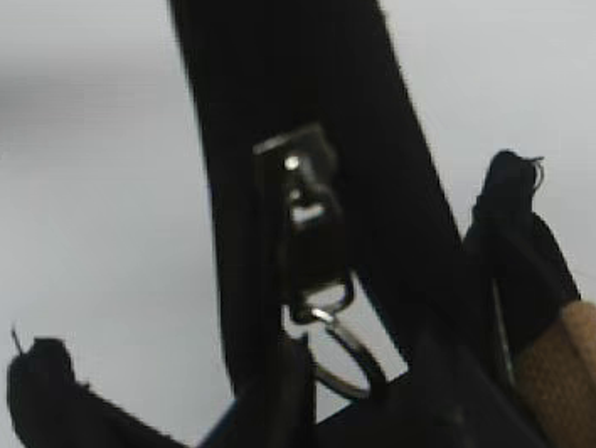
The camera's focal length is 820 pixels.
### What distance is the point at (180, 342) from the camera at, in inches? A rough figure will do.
14 inches.

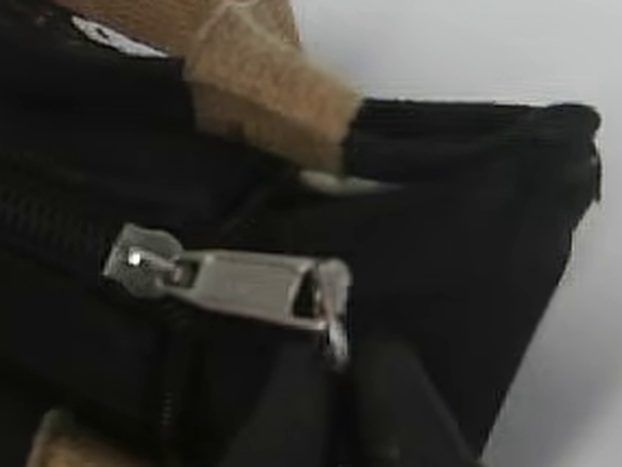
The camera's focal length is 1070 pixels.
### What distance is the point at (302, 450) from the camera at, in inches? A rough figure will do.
4 inches.

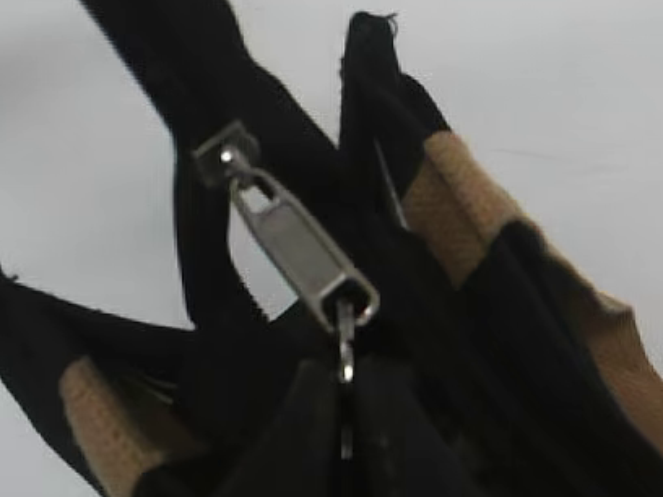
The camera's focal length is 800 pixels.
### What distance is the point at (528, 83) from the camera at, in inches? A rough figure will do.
15 inches.

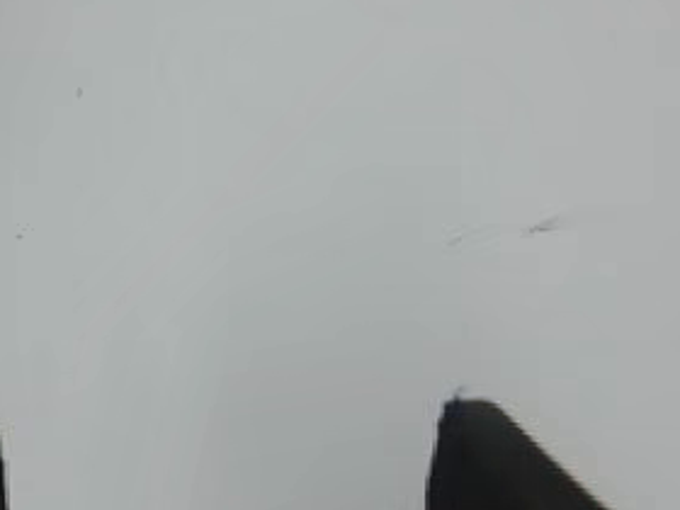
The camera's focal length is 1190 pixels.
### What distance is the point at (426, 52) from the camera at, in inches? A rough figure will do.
18 inches.

